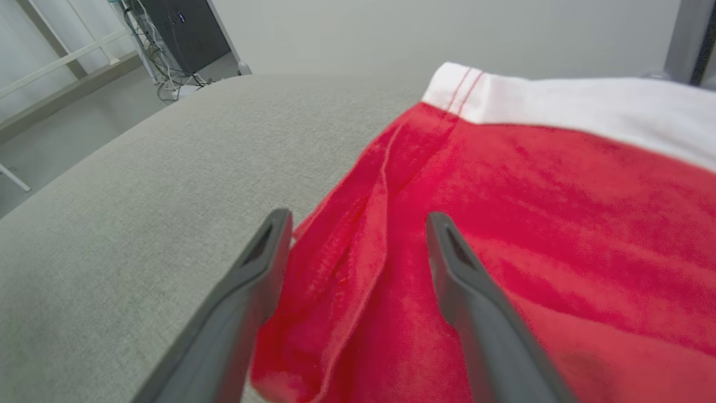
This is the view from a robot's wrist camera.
Taking depth into account, the point at (x=292, y=14) and the point at (x=428, y=135) are 77 cm apart.
The estimated depth of the point at (x=142, y=344) from the camera is 18 cm.
The vector from the point at (x=582, y=40) to the point at (x=142, y=344) has a length of 60 cm.
From the lens, the point at (x=657, y=15) is about 40 cm away.
The Euclidean distance from the point at (x=58, y=49) to the point at (x=235, y=105) measures 218 cm.
The distance from the camera to the point at (x=292, y=14) exceeds that to the point at (x=235, y=105) by 35 cm.
In this image, the depth of the point at (x=428, y=135) is roughly 14 cm.
Of the point at (x=58, y=49) and the point at (x=582, y=40), the one nearer the lens is the point at (x=582, y=40).
